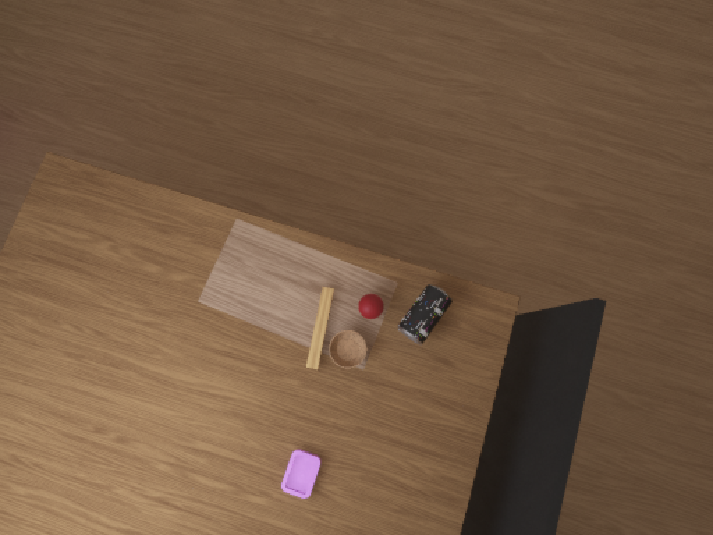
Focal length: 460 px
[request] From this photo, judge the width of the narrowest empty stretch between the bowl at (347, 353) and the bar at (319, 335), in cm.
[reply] 1.7
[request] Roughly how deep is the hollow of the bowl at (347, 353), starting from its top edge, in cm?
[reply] 2.1
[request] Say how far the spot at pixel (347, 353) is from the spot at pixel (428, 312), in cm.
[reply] 20.0
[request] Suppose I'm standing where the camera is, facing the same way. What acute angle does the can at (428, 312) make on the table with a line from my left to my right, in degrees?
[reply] 53
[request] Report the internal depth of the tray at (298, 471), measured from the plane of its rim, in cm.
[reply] 0.8
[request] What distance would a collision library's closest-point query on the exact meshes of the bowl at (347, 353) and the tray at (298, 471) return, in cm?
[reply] 19.3
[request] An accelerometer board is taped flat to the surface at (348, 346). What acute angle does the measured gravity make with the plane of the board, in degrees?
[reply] 88
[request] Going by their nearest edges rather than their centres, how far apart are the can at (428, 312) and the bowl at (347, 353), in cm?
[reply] 7.7
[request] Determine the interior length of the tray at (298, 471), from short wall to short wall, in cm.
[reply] 7.0
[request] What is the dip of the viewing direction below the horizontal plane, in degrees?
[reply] 80
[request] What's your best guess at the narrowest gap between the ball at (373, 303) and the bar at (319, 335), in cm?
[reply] 6.2
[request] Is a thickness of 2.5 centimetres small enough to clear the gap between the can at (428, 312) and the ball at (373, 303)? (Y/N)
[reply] Y
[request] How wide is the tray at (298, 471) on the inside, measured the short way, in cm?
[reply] 4.7
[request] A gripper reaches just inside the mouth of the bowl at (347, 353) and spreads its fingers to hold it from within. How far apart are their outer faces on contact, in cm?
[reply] 7.7
